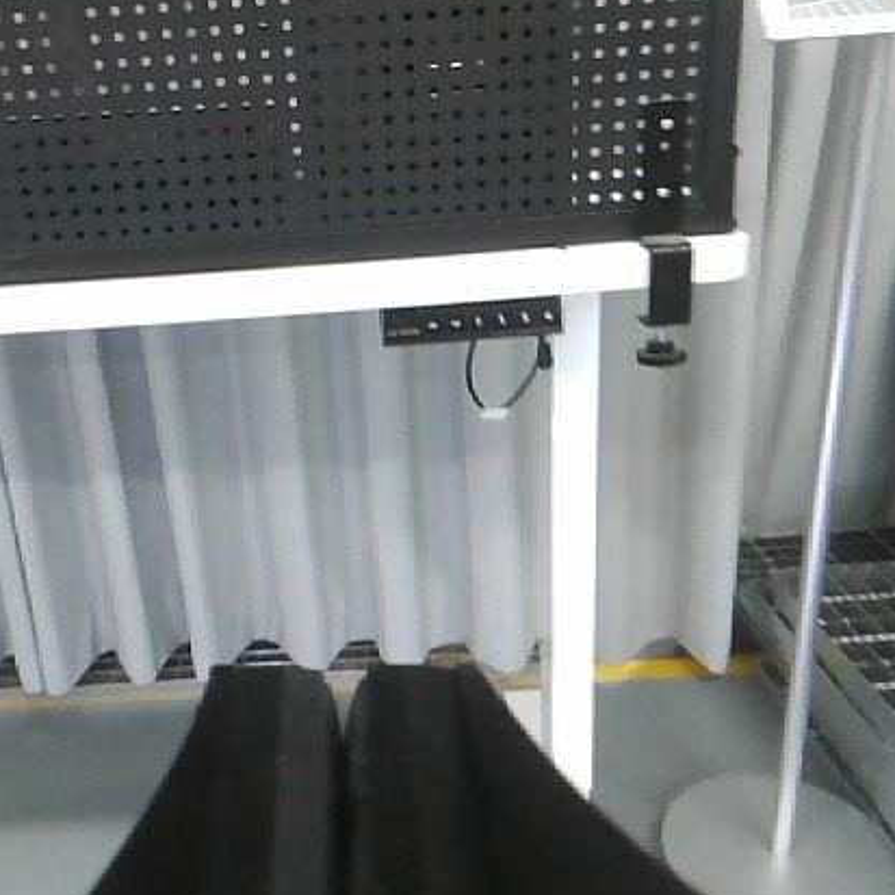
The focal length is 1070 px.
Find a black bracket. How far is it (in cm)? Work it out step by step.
Position in the image: (664, 118)
Edge pixels: (664, 365), (668, 101)
Size in the image = sqrt((668 - 664)^2 + (365 - 101)^2) = 264 px
True size: about 18.6 cm
Depth = focal length * true size / size in the image = 1070 * 18.6 / 264 = 75.4 cm
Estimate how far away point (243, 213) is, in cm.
76.7
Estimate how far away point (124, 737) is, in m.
1.649
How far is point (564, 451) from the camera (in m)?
1.079
